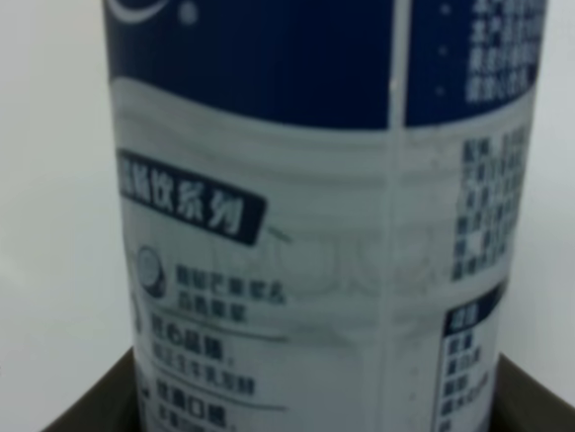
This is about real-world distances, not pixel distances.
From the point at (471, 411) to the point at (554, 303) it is 31.6 cm.
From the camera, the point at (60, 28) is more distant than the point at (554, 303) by 9.6 cm.
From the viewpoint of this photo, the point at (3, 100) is 44.6 cm away.
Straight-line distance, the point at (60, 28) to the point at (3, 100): 7.0 cm.
